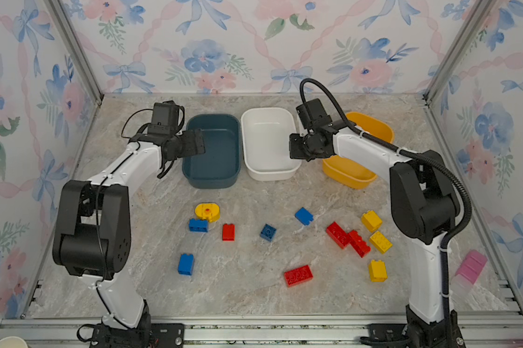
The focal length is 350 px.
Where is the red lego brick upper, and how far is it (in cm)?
(333, 230), 90.2 cm
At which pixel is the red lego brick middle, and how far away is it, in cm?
(355, 241), 87.0 cm
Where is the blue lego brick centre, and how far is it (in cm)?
(305, 217), 94.4 cm
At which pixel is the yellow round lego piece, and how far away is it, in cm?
(210, 212), 92.1 cm
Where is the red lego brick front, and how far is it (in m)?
(299, 275), 0.833 m
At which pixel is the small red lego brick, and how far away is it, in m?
(228, 233), 0.912 m
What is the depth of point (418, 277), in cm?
63.4
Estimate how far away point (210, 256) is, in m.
0.879
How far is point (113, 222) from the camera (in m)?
0.489
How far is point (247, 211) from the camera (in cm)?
95.7
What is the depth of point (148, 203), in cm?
96.7
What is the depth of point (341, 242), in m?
0.881
